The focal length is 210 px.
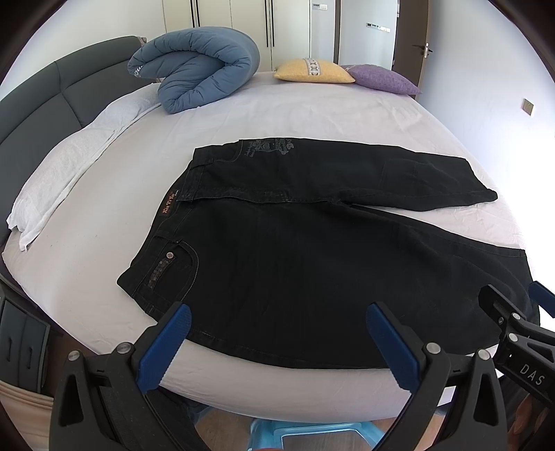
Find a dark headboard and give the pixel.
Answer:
[62, 94]

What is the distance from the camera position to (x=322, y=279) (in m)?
0.30

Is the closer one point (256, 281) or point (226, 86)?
point (256, 281)

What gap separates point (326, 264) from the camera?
31.3 cm

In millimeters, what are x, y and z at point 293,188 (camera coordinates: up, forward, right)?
(97, 407, 35)

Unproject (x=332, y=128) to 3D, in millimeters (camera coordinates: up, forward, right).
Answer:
(326, 553, 168)

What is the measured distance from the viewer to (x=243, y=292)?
0.29 metres

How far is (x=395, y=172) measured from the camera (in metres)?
0.41

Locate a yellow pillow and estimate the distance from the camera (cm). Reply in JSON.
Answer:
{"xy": [312, 71], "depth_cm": 81.7}

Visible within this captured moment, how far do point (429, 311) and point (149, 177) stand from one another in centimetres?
70.0

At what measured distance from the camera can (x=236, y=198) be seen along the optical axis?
1.307ft

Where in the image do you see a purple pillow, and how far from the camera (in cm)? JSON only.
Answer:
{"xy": [382, 80], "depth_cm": 75.3}

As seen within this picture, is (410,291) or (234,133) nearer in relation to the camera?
(410,291)

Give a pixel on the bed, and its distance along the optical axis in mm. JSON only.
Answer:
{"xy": [312, 115], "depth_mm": 616}

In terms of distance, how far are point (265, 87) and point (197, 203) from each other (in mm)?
778

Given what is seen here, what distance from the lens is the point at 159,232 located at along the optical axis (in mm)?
356

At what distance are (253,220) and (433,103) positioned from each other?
2.55 m

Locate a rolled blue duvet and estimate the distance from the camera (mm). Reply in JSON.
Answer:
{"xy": [198, 69], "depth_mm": 764}

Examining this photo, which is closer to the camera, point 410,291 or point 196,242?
point 410,291

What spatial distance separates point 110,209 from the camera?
44.4 centimetres

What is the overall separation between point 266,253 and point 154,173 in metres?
0.43

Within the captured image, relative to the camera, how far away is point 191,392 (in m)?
0.21
